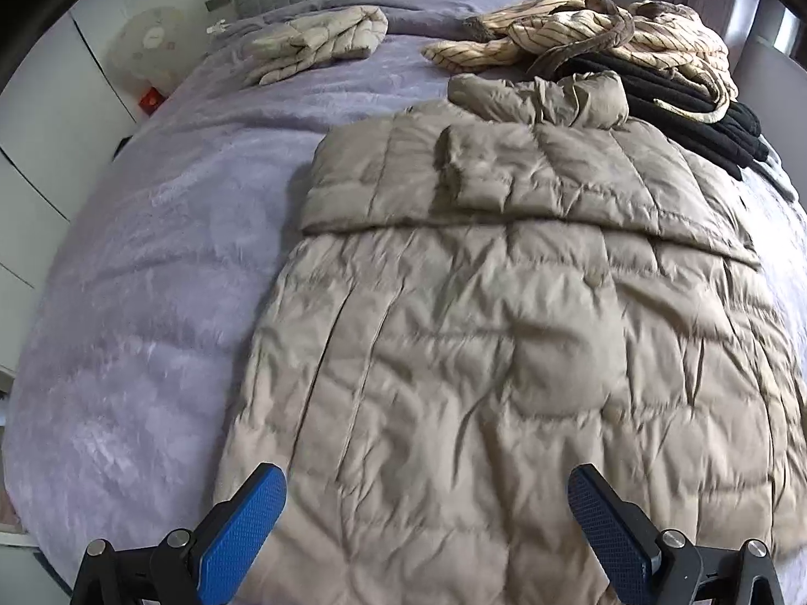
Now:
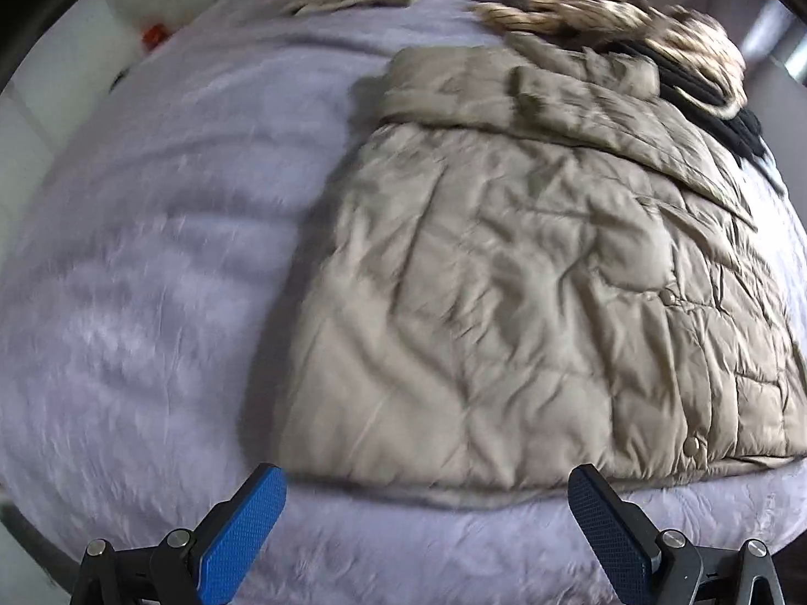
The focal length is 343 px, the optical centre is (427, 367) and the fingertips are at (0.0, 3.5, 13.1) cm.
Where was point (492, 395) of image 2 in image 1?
[371, 553]
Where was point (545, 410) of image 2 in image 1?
[425, 568]
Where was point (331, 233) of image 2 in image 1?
[243, 386]
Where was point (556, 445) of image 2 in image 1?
[435, 599]
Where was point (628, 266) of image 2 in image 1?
[550, 391]
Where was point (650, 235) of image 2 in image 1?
[589, 338]
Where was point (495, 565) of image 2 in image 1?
out of view
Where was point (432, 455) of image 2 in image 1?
[319, 598]
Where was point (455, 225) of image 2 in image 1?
[349, 370]
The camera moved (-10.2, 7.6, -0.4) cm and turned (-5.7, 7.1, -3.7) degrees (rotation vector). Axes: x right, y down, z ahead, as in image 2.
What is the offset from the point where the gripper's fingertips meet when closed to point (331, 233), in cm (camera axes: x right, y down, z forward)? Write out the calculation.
Same point in image 1: (243, 386)
Lens distortion: too large to triangulate
Depth by eye ≈ 22.0 cm
Right of the camera ≈ -6.7 cm
Down from the camera ≈ -9.4 cm
From the fingertips = (right, down, depth) - fingertips = (-6.7, -9.4, 22.0) - (0.0, 3.5, 13.1) = (-6.7, -12.9, 8.9) cm
Between the fingers? no
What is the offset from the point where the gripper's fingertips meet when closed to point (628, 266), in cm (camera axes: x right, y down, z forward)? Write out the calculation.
Same point in image 1: (550, 391)
Lens distortion: too large to triangulate
Depth by eye ≈ 22.5 cm
Right of the camera ≈ 15.6 cm
Down from the camera ≈ -7.9 cm
From the fingertips = (right, down, depth) - fingertips = (15.6, -7.9, 22.5) - (0.0, 3.5, 13.1) = (15.6, -11.4, 9.4) cm
Between the fingers? no
